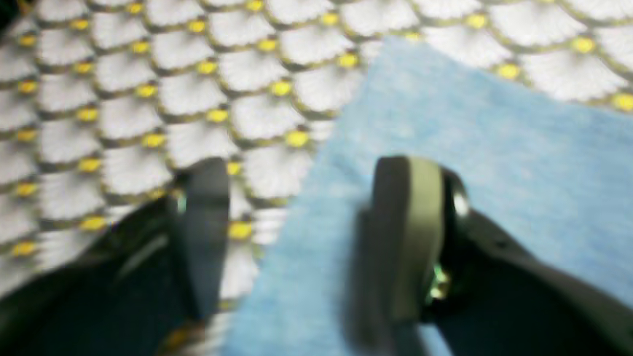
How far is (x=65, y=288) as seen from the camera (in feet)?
0.20

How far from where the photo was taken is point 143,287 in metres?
0.08

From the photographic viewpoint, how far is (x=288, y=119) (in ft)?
0.52

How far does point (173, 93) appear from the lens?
174 millimetres

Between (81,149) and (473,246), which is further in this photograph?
(81,149)

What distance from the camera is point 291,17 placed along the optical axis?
18.2 cm

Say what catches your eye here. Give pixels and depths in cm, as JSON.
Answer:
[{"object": "T-shirt", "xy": [524, 183], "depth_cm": 13.3}]

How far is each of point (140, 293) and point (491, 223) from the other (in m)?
0.08

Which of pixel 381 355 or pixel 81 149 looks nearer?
pixel 381 355

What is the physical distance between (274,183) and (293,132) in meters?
0.02

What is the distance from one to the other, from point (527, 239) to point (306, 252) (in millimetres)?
70

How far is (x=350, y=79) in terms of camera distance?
0.16 m

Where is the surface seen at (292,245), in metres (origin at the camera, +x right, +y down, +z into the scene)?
(-0.008, 0.024, 0.135)

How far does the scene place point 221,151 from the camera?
15.7cm

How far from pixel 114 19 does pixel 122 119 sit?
0.06 metres

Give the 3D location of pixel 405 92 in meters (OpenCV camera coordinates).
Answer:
(0.034, -0.032, 0.155)

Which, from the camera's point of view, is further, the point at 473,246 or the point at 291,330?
the point at 291,330

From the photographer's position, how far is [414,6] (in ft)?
0.57
